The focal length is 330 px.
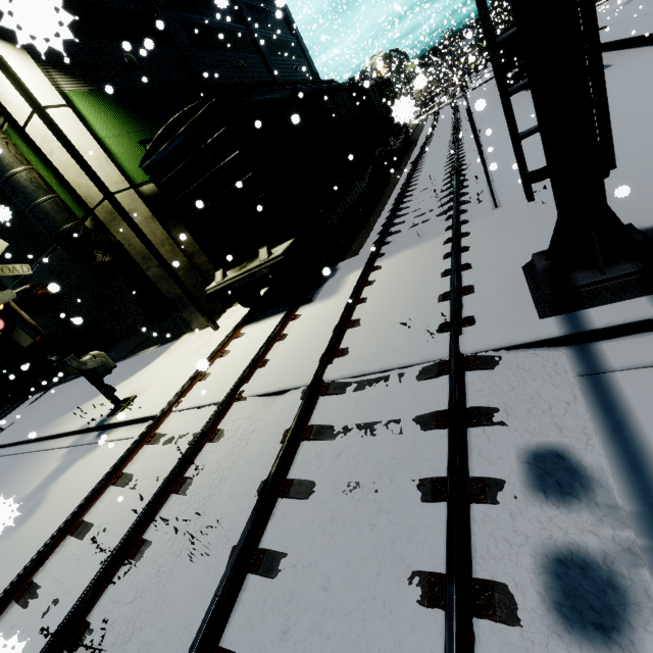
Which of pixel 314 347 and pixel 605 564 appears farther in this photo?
pixel 314 347

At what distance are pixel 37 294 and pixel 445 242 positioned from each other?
382 inches

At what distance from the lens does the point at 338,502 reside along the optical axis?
10.9 feet

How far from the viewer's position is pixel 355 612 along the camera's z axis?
8.19 ft

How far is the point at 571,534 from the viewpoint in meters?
2.26

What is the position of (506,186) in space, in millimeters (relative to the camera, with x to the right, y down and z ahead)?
(4611, -3592, 8359)

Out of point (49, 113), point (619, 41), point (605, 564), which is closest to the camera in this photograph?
point (605, 564)

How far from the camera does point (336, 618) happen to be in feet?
8.31

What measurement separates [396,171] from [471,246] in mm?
14954

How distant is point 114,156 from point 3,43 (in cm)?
315

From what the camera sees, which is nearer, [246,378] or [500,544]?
[500,544]

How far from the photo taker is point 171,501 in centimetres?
473

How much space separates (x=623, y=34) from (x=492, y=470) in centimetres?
2599

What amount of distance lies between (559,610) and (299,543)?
2.10m

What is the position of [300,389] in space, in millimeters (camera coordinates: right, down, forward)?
(-428, 1032, 5371)

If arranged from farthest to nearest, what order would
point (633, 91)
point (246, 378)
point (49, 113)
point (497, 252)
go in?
point (633, 91) > point (49, 113) > point (246, 378) > point (497, 252)

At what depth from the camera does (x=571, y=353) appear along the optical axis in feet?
11.4

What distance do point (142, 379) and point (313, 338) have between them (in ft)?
23.7

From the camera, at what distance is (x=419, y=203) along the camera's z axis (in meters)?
10.9

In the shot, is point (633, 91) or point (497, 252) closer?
point (497, 252)

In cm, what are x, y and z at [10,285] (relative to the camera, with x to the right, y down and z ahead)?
(-1358, -178, 1404)

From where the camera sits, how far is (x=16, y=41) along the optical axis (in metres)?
8.65

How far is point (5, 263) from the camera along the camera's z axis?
13.6m
